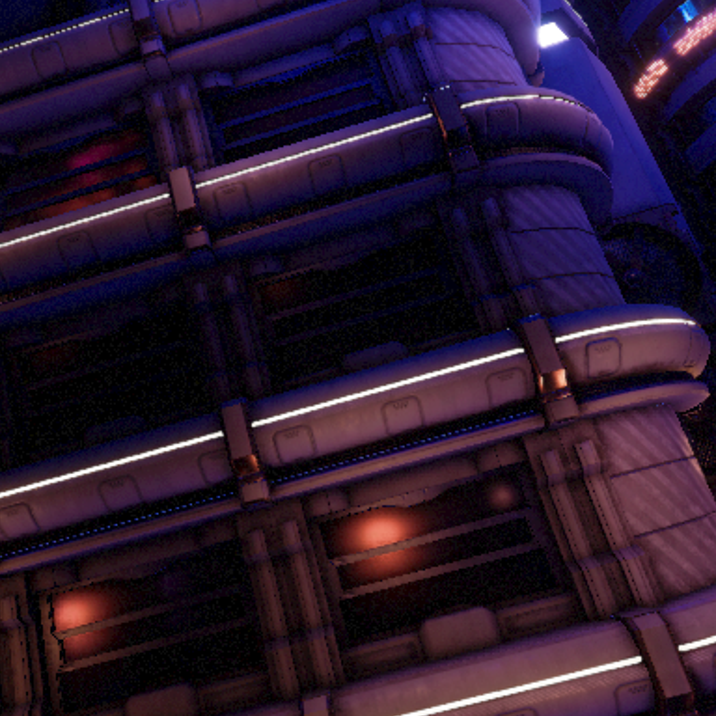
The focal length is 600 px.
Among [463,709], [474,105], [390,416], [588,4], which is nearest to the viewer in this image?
[463,709]

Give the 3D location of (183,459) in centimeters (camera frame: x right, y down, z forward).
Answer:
(-287, 168, 937)

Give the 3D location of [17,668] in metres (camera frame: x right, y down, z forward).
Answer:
(-5.73, 5.22, 9.14)

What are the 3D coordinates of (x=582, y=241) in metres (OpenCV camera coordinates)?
(4.25, -2.19, 12.22)

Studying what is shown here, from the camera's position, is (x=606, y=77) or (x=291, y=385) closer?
(x=291, y=385)

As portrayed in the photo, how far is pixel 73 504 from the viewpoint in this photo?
9.27 meters

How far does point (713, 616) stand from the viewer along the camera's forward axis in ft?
28.6

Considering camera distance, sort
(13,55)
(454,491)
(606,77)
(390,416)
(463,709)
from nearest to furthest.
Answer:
(463,709) < (390,416) < (454,491) < (13,55) < (606,77)

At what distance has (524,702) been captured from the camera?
8.19 m

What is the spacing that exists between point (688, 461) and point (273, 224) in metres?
8.55

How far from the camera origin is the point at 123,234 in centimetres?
1088

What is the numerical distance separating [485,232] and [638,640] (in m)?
7.14

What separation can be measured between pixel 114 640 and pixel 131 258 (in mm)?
6952

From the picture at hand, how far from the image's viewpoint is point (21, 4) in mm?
14151

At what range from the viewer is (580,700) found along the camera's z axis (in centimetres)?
821

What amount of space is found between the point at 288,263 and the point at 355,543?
5.45 metres

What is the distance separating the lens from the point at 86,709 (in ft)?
30.4

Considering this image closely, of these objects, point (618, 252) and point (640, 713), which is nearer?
point (640, 713)

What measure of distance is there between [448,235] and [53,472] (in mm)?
8169

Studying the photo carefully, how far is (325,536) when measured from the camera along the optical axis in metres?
10.2

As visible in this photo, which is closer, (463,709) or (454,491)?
(463,709)

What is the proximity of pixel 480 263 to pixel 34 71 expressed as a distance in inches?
394

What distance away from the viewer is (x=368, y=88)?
13182 mm
